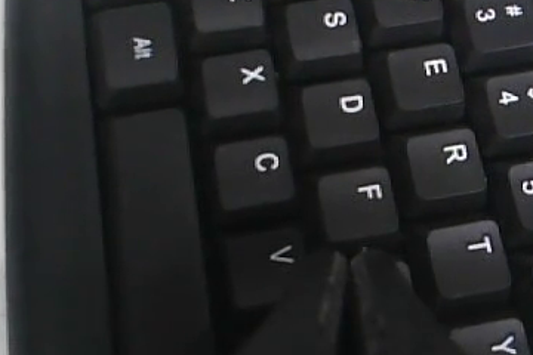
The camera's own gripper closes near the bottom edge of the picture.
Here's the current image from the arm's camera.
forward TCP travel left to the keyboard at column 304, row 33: 2.0 inches.
